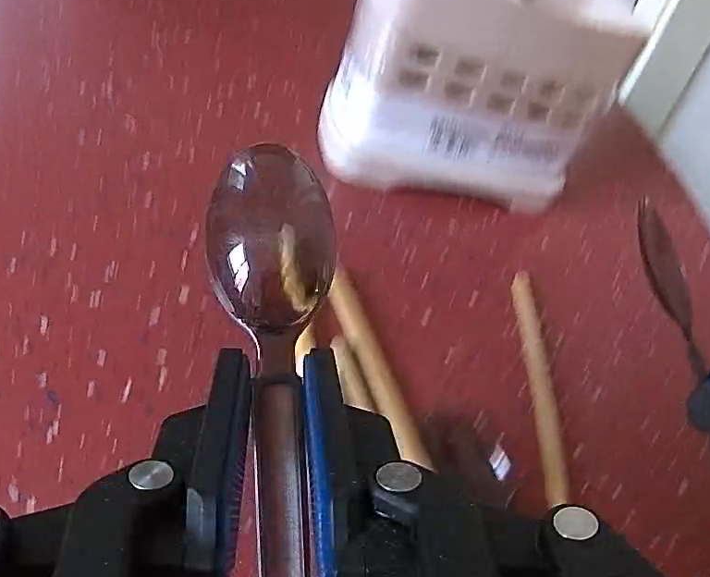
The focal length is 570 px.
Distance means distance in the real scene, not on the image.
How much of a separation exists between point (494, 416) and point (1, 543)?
21.2 cm

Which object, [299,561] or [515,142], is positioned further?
[515,142]

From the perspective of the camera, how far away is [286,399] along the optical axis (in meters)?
0.114

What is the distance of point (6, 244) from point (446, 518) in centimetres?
22.6

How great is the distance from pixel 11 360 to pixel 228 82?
0.226 meters

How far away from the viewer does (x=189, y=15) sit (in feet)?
1.261

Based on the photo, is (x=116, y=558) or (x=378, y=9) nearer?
(x=116, y=558)

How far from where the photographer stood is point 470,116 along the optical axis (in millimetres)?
283

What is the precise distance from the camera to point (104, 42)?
0.333 metres

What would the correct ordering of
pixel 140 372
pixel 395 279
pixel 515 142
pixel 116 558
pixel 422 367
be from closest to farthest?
pixel 116 558
pixel 140 372
pixel 422 367
pixel 395 279
pixel 515 142

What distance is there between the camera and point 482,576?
0.064 meters

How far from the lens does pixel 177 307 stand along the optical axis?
230 millimetres

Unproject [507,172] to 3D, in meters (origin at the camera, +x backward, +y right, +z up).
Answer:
(-0.317, 0.089, 0.065)

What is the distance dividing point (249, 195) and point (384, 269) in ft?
0.489

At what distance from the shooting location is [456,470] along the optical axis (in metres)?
0.211

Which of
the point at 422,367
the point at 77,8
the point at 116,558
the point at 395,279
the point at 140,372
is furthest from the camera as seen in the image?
the point at 77,8

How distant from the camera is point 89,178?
258 millimetres

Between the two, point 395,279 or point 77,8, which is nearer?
point 395,279

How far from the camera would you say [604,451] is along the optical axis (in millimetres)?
247

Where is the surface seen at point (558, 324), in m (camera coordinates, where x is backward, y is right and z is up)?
(-0.290, 0.108, -0.021)

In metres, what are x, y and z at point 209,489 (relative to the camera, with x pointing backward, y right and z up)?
(-0.079, -0.020, -0.030)

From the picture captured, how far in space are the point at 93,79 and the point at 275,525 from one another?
307mm

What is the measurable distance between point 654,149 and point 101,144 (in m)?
0.452
